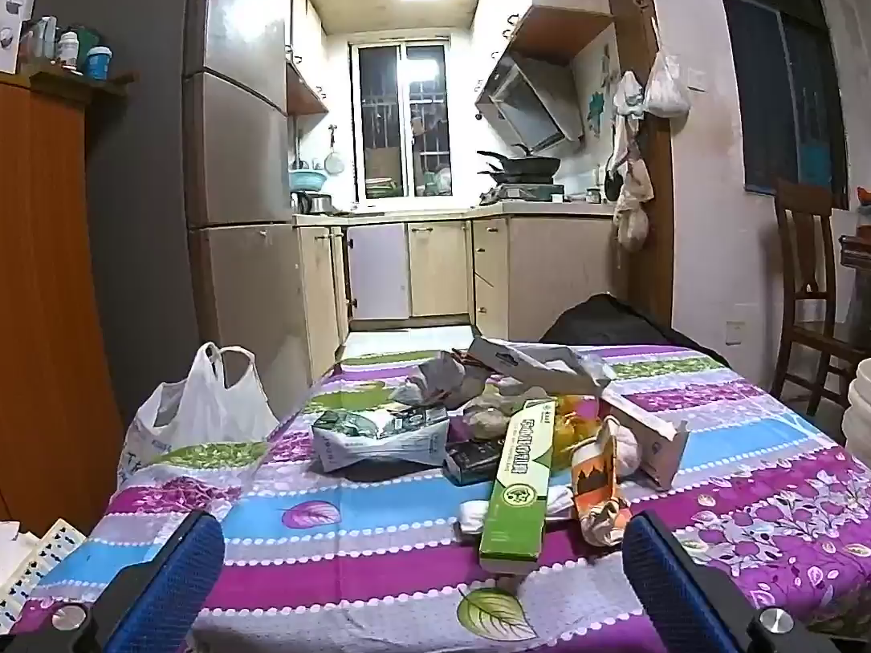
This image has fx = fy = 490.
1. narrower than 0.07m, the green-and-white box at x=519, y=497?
yes
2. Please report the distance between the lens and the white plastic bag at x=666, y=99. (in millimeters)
1369mm
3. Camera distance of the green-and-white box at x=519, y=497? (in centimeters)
29.9cm
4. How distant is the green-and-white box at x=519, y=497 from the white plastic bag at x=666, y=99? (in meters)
1.681m
